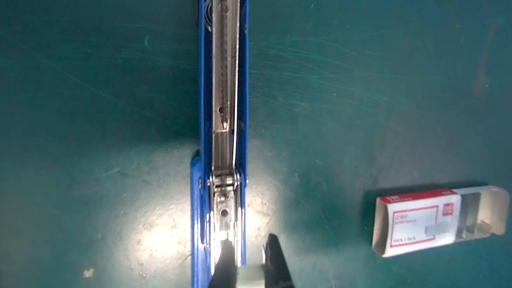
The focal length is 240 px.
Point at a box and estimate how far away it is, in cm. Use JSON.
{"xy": [430, 219], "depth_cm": 18.3}
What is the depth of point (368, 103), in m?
0.169
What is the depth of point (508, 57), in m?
0.192
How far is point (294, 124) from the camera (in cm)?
15.8
